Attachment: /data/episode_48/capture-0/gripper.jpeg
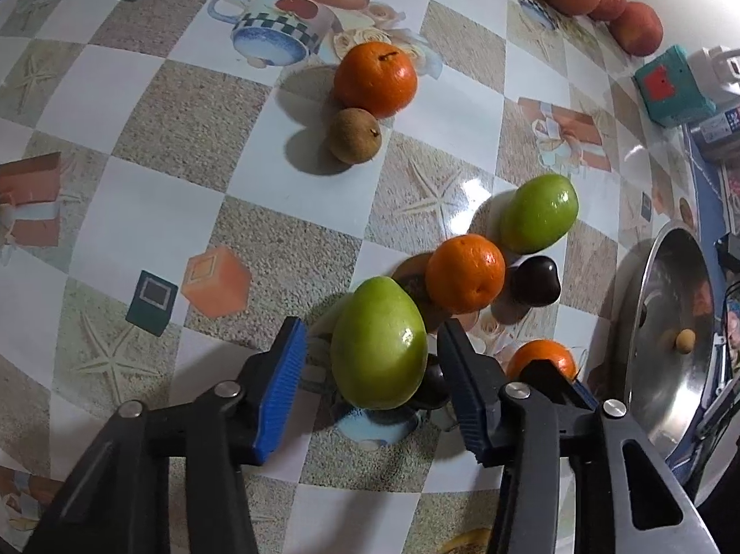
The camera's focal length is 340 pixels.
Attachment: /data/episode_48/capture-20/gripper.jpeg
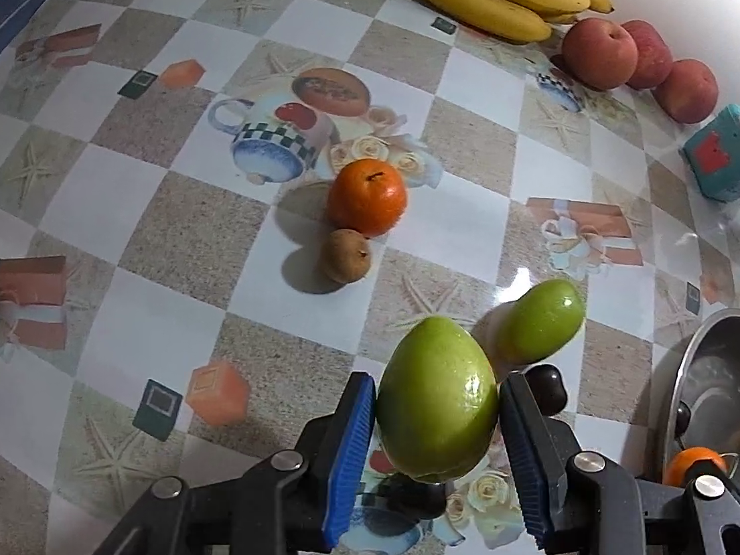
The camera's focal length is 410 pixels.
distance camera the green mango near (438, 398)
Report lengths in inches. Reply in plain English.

Along the camera's viewing axis, the green mango near (438, 398) is 4.2 inches out.

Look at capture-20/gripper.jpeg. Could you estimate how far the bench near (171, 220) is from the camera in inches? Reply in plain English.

From the lens, the bench near (171, 220) is about 7.2 inches away.

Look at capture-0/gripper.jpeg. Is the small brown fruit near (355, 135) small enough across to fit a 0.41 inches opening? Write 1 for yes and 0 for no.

0

